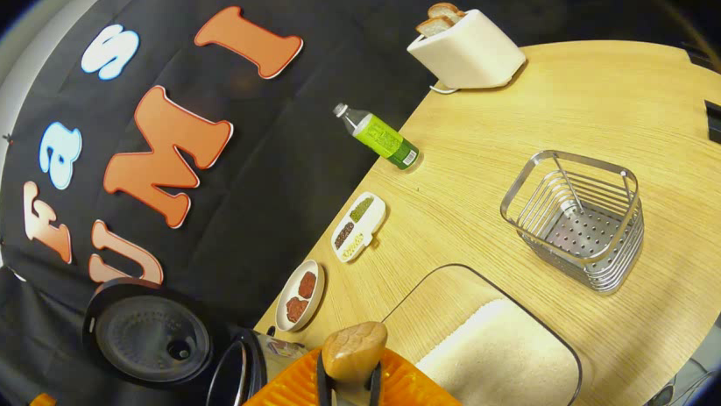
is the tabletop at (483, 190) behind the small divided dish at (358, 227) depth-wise No.
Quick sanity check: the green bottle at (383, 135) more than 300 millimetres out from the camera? Yes.
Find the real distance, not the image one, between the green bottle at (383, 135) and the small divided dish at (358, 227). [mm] 222
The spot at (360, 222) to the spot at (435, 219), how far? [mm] 216
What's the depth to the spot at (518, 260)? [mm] 252
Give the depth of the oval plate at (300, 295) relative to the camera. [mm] 628
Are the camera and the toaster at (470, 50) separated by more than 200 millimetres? Yes.
